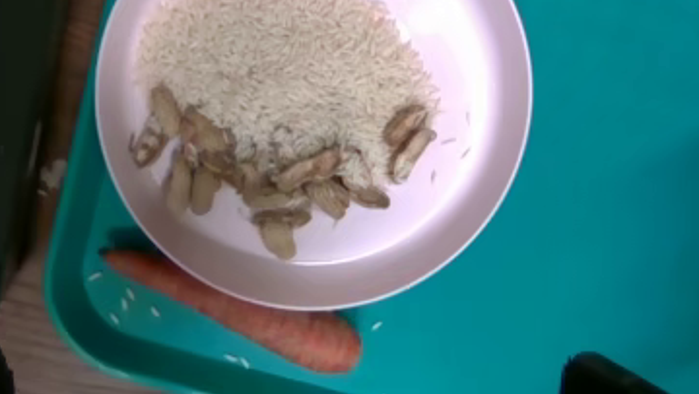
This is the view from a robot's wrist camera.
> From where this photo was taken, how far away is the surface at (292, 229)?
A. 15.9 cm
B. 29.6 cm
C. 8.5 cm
B.
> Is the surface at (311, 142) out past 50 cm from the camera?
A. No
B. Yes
A.
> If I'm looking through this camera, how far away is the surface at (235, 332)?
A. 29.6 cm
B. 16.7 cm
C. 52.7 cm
A.
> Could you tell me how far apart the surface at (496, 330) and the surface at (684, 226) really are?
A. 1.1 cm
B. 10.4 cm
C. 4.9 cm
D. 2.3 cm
B.
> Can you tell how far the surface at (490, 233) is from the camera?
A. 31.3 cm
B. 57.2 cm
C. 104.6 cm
A.
